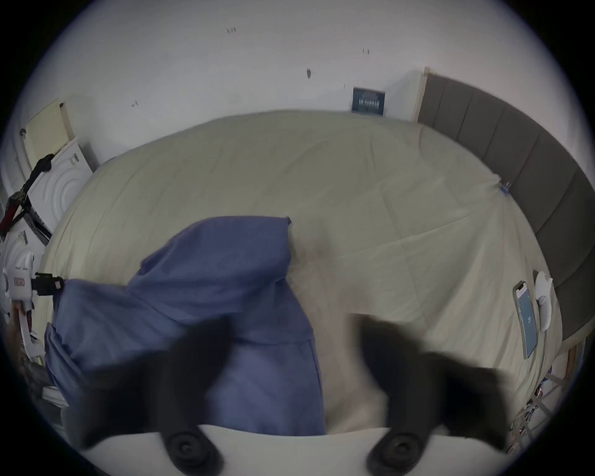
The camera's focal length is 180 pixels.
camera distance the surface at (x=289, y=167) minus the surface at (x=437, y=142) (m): -0.054
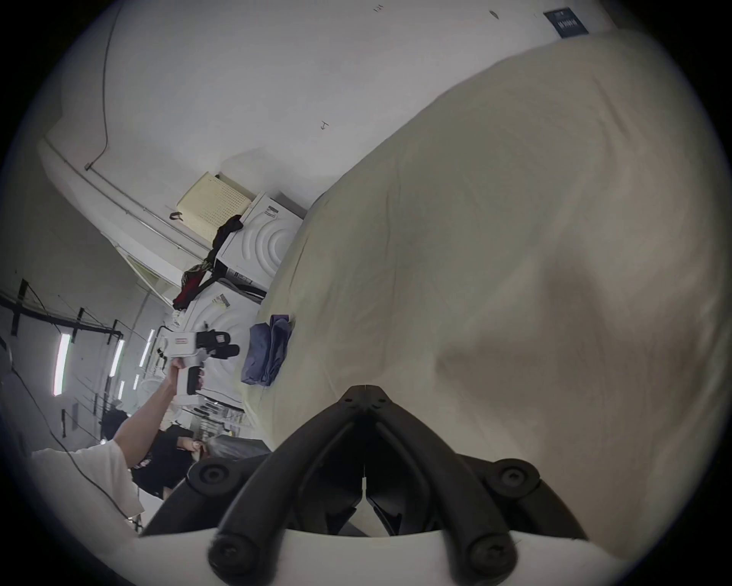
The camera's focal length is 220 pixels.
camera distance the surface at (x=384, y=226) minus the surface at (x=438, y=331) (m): 0.167
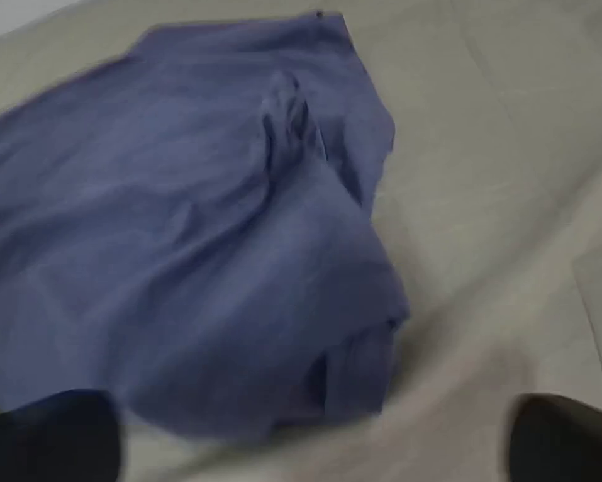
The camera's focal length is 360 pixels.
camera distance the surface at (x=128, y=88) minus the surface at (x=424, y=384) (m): 0.147
